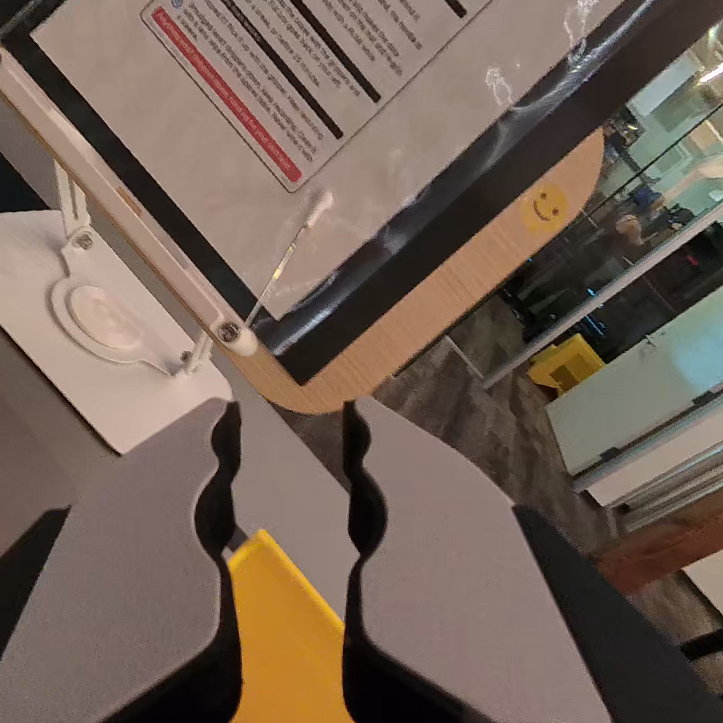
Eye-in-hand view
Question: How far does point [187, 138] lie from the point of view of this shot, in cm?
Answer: 33.7 centimetres.

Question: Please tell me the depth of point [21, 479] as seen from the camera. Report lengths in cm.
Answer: 32.1 centimetres.

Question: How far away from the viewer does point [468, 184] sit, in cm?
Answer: 34.1 centimetres.

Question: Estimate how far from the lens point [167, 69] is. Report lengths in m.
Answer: 0.337 metres.

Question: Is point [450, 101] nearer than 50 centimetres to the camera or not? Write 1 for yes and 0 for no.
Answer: 1

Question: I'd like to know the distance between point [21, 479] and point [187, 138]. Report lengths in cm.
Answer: 21.8 centimetres.

